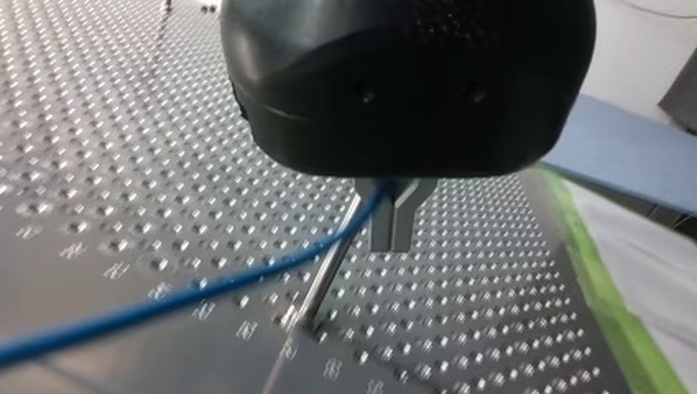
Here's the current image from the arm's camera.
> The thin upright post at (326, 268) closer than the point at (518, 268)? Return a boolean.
true
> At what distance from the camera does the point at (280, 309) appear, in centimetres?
The point at (280, 309) appears at a camera distance of 23.2 cm.
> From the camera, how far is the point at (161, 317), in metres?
The point at (161, 317) is at a depth of 0.199 m.
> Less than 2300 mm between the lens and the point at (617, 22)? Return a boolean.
true
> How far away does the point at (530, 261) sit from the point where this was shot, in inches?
The point at (530, 261) lies at roughly 16.2 in from the camera.
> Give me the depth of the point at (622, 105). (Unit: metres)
The point at (622, 105) lies at roughly 1.366 m from the camera.
